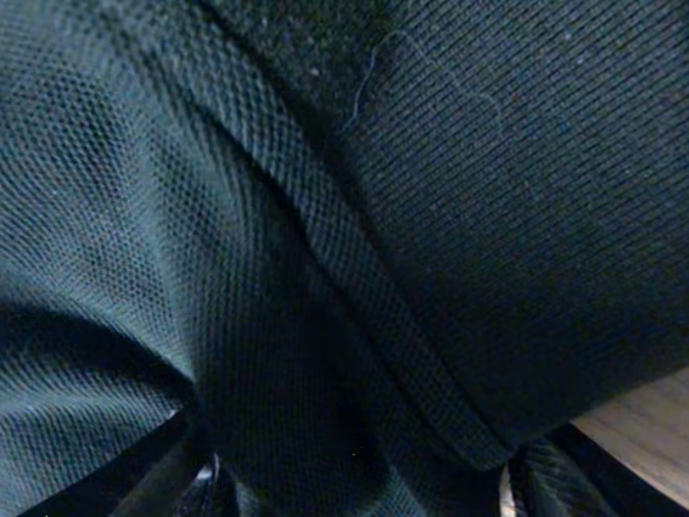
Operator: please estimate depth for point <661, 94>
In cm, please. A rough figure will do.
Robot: 7 centimeters
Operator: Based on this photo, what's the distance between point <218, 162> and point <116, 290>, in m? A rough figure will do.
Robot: 0.03 meters
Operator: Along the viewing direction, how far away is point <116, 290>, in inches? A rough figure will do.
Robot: 3 inches
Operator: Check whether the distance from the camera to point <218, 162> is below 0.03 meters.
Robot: no
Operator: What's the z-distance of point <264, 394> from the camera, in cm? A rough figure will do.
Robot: 8 centimeters
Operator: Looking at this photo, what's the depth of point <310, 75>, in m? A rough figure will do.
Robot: 0.07 meters
